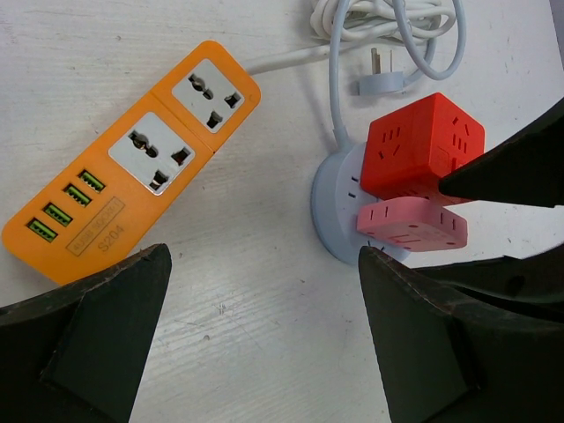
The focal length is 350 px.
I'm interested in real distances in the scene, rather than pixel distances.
Please estimate how far the spot at pixel (139,63) lies from the spot at pixel (242,174). They're about 0.095 m apart.
how far away is the spot at pixel (242,174) from the camera in this shot Depth: 0.244 m.
I need the actual distance from the spot at pixel (504,280) to the spot at pixel (200,357), not the on-screen one. Looks like 0.174 m.
between the spot at pixel (104,387) and the spot at pixel (200,357) which is further from camera Probably the spot at pixel (200,357).
